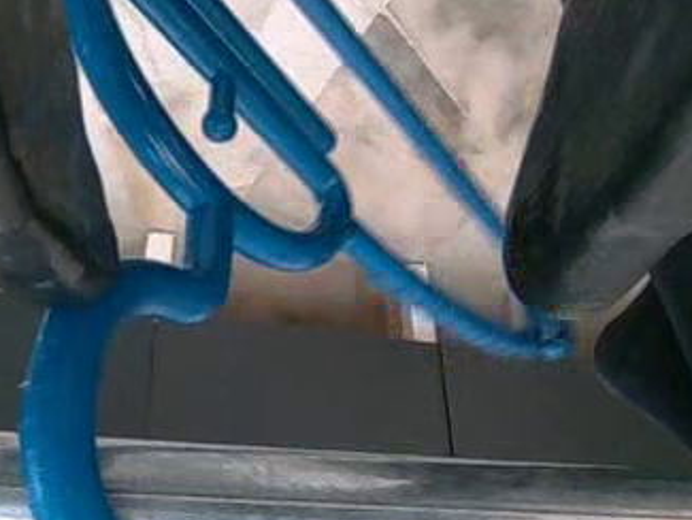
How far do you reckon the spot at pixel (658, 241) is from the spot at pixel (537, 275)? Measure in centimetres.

2.1 centimetres

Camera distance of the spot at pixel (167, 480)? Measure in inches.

3.4 inches

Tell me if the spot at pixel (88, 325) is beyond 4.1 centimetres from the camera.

yes

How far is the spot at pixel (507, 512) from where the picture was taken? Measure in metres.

0.093 metres

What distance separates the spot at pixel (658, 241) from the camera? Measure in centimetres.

8.3 centimetres

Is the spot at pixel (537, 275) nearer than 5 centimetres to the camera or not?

no

